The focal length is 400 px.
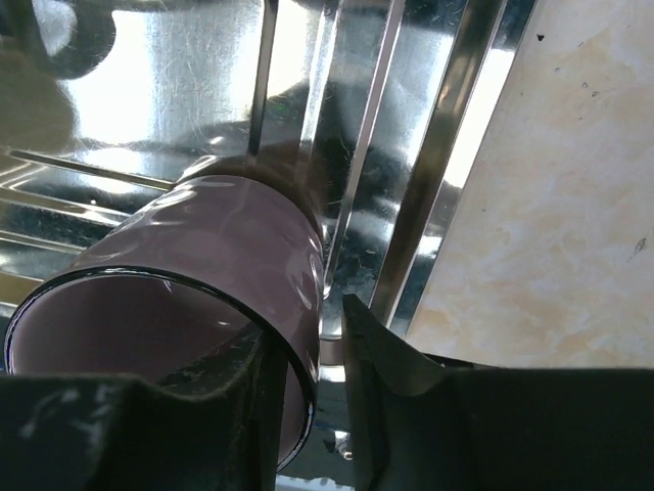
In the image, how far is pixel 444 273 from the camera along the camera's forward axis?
0.189 meters

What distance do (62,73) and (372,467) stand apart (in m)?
0.175

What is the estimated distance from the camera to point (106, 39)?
0.148 metres

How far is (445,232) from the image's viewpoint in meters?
0.173

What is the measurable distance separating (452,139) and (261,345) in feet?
0.357

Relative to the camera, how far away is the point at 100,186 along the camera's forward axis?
0.575ft

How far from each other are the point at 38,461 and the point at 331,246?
15.6 centimetres

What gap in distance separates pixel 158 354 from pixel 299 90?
4.60 inches

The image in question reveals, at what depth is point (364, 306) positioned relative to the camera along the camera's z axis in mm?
131

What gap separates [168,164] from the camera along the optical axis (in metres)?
0.169

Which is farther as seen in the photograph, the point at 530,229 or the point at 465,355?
the point at 465,355

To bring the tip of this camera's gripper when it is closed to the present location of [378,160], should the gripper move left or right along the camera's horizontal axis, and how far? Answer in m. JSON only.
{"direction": "right", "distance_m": 0.025}

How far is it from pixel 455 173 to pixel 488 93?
31mm

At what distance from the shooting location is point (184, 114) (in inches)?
6.27

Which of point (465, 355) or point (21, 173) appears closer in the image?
point (21, 173)

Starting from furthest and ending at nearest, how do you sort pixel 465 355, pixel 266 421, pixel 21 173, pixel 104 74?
pixel 465 355 → pixel 21 173 → pixel 104 74 → pixel 266 421

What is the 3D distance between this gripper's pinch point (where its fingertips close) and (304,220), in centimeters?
3.5

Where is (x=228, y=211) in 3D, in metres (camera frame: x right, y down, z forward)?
(-0.032, -0.012, 0.129)

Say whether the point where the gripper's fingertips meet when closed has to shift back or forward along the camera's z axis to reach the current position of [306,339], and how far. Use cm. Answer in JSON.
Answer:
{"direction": "back", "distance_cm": 3.1}

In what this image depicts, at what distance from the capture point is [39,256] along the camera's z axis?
19.4cm

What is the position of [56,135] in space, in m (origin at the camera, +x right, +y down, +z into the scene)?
(-0.113, -0.047, 0.166)

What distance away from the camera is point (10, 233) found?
189 millimetres

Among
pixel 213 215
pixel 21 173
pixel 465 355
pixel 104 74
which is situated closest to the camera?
pixel 213 215

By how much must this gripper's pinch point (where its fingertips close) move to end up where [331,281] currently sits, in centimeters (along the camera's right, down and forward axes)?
(0.6, -0.4, 4.3)

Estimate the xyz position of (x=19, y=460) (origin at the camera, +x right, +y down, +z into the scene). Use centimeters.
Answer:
(-2.3, 1.6, 3.0)

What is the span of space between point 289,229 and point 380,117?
57 mm

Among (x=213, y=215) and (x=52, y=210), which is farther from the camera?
(x=52, y=210)
